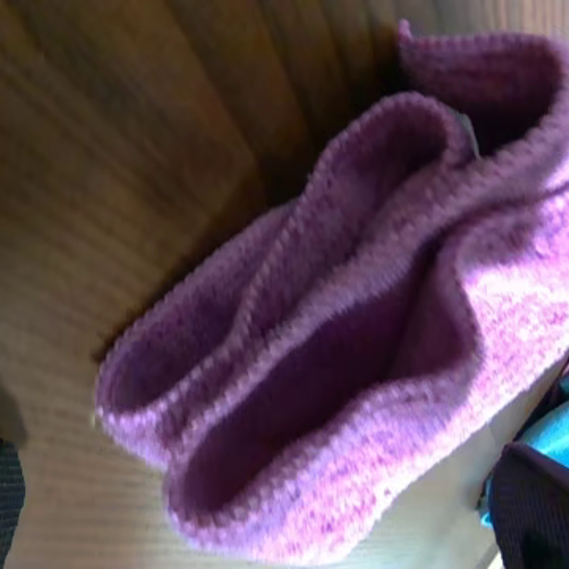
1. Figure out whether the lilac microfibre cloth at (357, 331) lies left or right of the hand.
Right
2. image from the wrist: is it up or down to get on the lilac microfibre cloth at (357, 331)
Up
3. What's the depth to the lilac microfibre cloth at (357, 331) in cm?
9.6 centimeters
